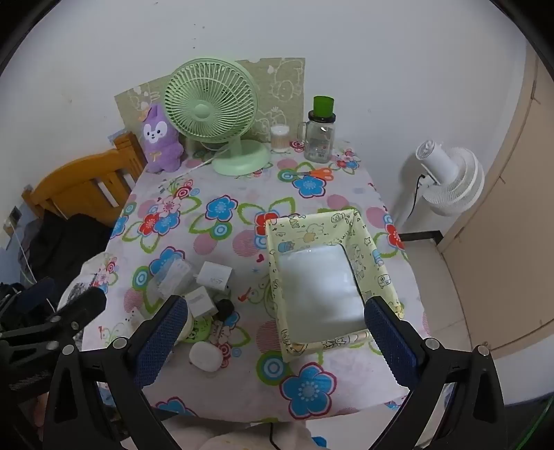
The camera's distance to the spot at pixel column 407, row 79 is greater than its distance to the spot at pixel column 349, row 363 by 0.169 meters.
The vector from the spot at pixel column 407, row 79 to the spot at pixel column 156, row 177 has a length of 0.879 meters.
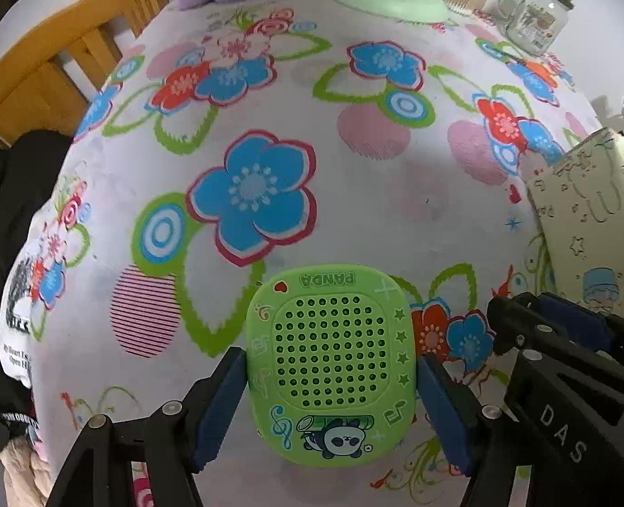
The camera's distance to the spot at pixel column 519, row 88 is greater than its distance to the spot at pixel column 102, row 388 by 0.083 meters.
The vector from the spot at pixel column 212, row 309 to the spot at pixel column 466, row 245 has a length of 0.163 meters.
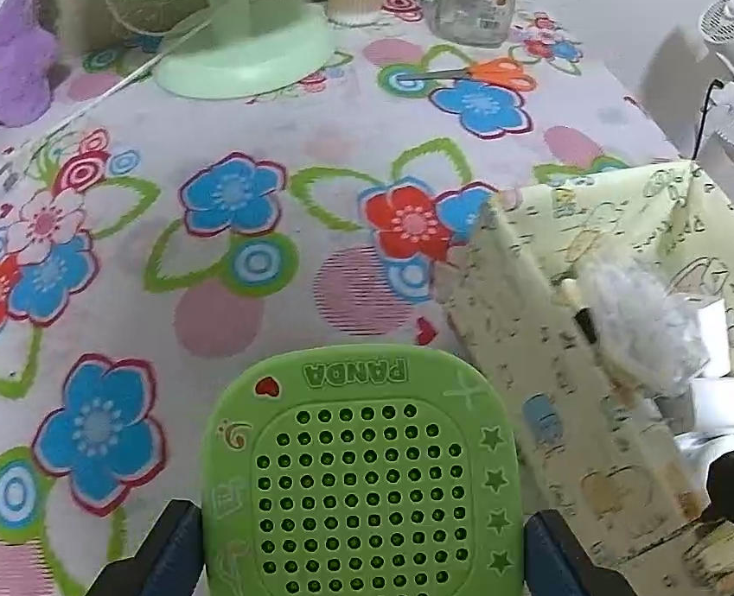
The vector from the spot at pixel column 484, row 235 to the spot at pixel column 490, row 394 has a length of 0.132 meters.
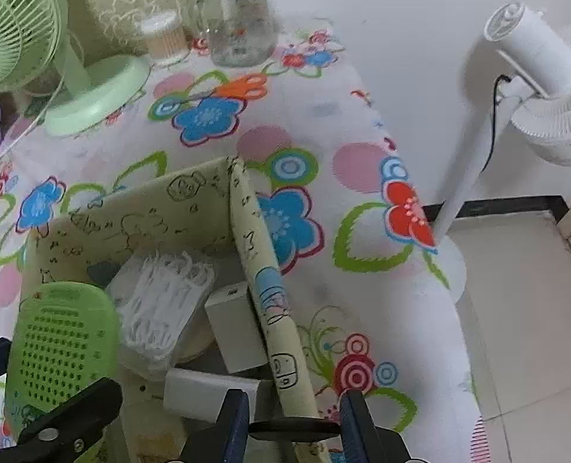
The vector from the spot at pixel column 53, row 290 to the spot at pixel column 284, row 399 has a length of 0.125 meters.
